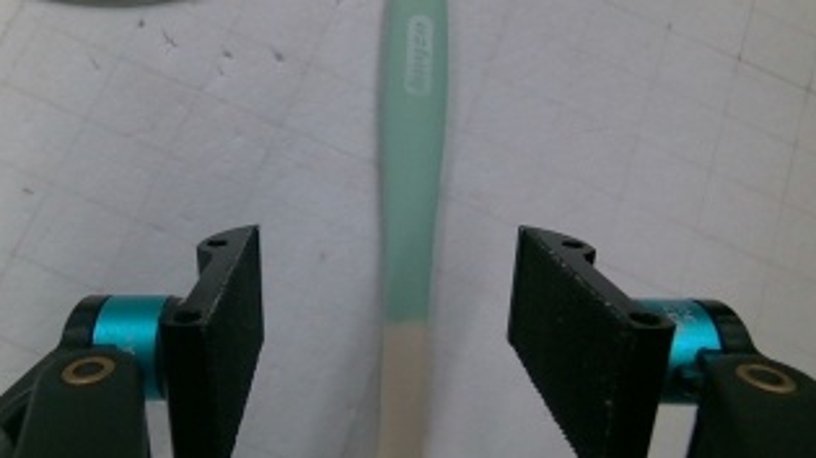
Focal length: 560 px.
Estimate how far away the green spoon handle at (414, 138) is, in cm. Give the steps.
Actual size ≈ 1.6 cm
Opposite edges: (382, 138), (441, 138)
Size in pixels = 441 − 382 = 59 px
Distance from the camera = focal length × actual size ÷ size in pixels = 560 × 1.6 ÷ 59 = 15.2 cm
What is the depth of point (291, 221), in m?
0.15
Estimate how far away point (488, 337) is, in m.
0.15
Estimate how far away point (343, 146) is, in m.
0.15
